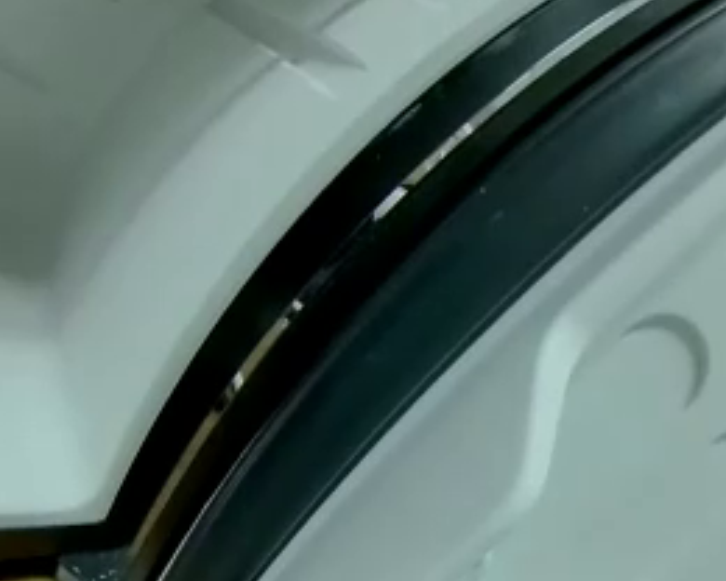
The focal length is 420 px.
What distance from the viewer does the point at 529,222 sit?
9.6 centimetres

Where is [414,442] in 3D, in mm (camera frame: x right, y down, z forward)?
(12, 39, 106)

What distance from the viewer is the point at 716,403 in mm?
105

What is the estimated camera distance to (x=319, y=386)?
4.26 inches

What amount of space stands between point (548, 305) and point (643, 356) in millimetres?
45

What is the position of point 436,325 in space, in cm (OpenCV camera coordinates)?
(1.7, 0.8, 10.2)

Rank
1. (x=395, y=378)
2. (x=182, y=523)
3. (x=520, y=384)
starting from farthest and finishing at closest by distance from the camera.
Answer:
(x=182, y=523) → (x=395, y=378) → (x=520, y=384)

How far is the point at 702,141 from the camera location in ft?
0.29

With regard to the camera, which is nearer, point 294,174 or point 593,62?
point 593,62

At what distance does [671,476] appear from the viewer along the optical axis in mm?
111

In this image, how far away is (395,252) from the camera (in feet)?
0.35

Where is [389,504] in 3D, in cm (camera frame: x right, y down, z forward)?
(0.4, 5.2, 9.9)

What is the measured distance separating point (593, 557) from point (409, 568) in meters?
0.10

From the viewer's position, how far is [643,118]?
8.9cm

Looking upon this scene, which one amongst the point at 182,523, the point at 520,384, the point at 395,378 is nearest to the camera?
the point at 520,384

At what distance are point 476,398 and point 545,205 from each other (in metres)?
0.05

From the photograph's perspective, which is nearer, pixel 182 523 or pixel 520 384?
pixel 520 384

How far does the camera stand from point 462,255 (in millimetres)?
99

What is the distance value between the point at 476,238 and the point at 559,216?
0.02 metres

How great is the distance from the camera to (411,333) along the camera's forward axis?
103mm

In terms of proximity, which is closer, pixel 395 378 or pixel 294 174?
pixel 395 378

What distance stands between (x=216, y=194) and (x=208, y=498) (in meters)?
0.09

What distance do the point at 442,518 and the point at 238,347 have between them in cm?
9.4
